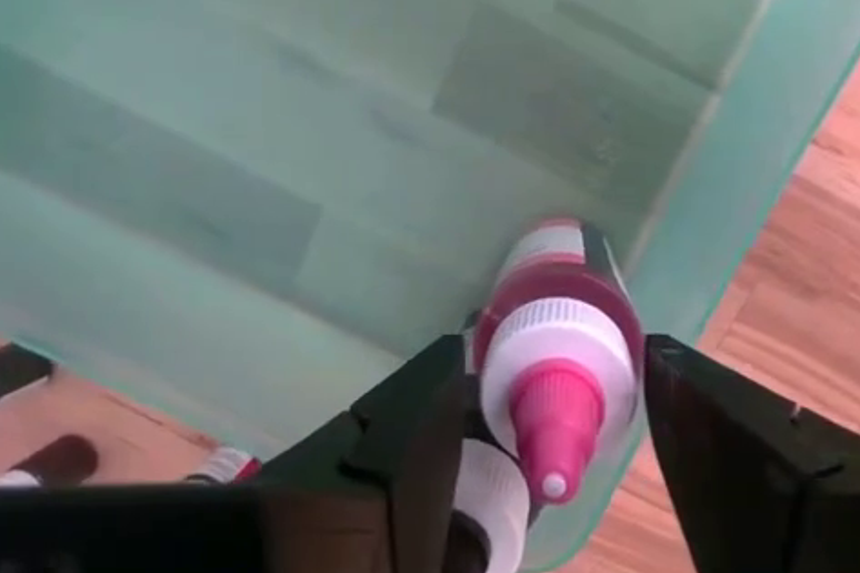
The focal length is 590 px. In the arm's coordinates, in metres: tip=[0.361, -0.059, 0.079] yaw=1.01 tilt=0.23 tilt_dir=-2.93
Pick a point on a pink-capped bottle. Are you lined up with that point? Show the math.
Pink-capped bottle: pixel (553, 355)
Going straight down, the gripper lands at: (561, 359)
Gap right in the image ≈ -0.001 m
Gap up in the image ≈ 0.003 m
Image right, in the arm's axes = (cos(yaw), sin(yaw)) = (cos(1.01), sin(1.01)) = (0.532, 0.847)
Image up, in the arm's axes = (-sin(yaw), cos(yaw)) = (-0.847, 0.532)
Move = gap right × image right + gap up × image up = -0.001 × (0.532, 0.847) + 0.003 × (-0.847, 0.532) = (-0.003, 0.001) m
Target = tip + move = (0.361, -0.059) + (-0.003, 0.001) = (0.358, -0.058) m
Distance to move = √((-0.003)² + 0.001²) = 0.003 m
Lined up (within 0.02 m)? 0.003 < 0.02, so yes
